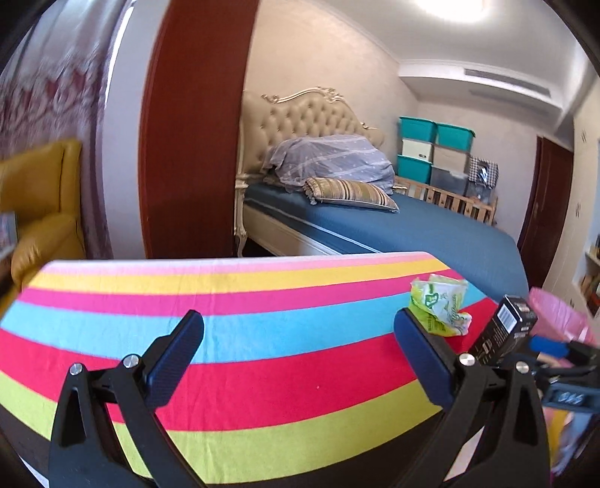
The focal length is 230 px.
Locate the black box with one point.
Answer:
(504,330)

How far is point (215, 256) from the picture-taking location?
2.197 ft

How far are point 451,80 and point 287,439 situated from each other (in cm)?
401.5

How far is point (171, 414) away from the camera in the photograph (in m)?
0.124

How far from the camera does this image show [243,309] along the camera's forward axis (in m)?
0.257

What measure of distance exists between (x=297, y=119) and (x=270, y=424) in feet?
7.114

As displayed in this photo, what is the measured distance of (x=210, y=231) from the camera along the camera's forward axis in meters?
0.630

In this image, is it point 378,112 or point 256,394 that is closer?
point 256,394

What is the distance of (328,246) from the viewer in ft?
4.026

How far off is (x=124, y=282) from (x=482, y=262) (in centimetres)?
121.1

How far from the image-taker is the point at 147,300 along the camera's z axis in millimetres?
239

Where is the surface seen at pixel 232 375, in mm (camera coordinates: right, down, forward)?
(-58, 111, 173)

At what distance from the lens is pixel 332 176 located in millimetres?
1677

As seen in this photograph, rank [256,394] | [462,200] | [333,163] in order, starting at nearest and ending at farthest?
[256,394], [333,163], [462,200]

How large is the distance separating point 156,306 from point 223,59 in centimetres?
60.3

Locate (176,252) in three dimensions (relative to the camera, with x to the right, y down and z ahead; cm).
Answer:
(-34.0, 1.3, 58.0)

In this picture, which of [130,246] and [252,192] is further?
[252,192]

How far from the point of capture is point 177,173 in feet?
1.652
